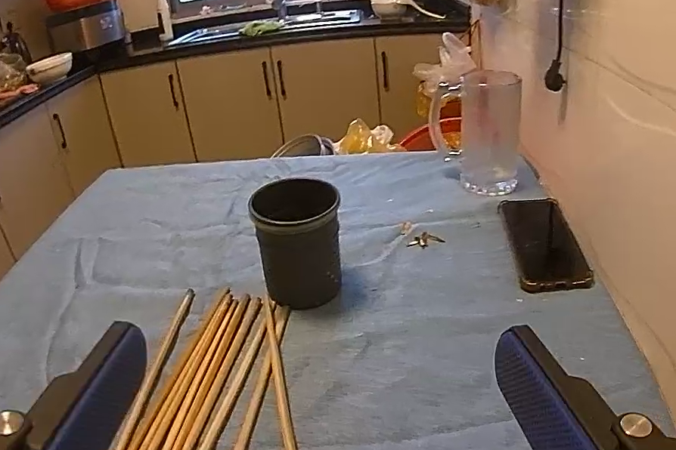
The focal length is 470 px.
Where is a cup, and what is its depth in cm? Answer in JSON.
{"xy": [294, 285], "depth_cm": 41.9}
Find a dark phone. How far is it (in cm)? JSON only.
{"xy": [550, 262], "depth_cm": 43.6}
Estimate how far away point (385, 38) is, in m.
1.529
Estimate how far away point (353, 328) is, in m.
0.403
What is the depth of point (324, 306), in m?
0.432
